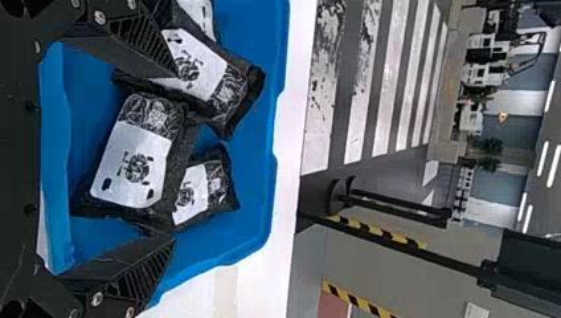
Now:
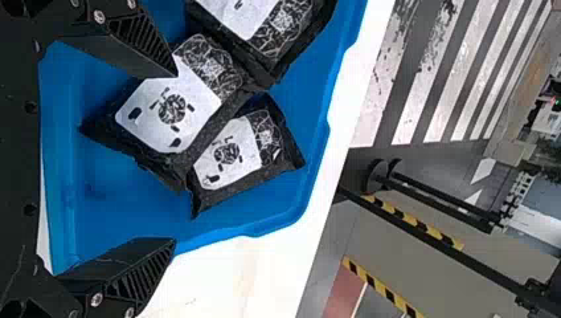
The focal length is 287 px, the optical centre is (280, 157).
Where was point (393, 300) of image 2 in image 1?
[378, 313]
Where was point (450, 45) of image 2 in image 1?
[375, 69]
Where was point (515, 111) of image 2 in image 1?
[443, 116]
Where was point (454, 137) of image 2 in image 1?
[398, 147]
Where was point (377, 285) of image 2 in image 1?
[360, 303]
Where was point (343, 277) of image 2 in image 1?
[326, 304]
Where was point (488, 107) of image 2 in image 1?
[420, 116]
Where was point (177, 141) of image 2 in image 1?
[151, 191]
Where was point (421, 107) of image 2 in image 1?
[363, 126]
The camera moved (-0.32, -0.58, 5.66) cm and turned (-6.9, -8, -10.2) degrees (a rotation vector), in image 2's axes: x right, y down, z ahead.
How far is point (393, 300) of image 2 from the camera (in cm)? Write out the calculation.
Same point in image 1: (378, 313)
Lens distortion: small
With the camera's turn undone = (378, 313) rotated by (6.9, 8, 10.2) degrees = (391, 295)
Shift in y = 295 - 300 = -5 px, too small to triangulate
Depth ≈ 234.4 cm
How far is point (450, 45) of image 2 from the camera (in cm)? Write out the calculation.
Same point in image 1: (375, 69)
Lens distortion: small
With the camera's turn undone = (375, 69) rotated by (6.9, 8, 10.2) degrees = (447, 47)
Shift in x = 447 - 450 = -3 px, too small to triangulate
Depth ≈ 249.6 cm
